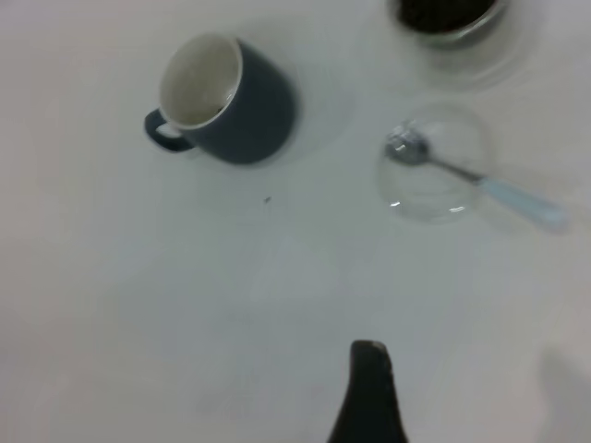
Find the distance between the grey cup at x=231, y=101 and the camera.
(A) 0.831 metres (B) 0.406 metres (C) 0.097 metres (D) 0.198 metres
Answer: (B)
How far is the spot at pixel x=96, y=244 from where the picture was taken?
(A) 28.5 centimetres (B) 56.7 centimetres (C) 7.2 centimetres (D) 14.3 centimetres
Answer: (B)
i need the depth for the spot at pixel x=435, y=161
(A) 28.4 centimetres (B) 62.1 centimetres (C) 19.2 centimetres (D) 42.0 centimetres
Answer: (D)
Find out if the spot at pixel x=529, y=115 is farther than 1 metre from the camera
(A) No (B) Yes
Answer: (A)
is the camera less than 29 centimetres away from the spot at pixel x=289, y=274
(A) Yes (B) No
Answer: (B)
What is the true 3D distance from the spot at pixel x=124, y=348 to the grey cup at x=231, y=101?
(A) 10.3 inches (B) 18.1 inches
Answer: (A)
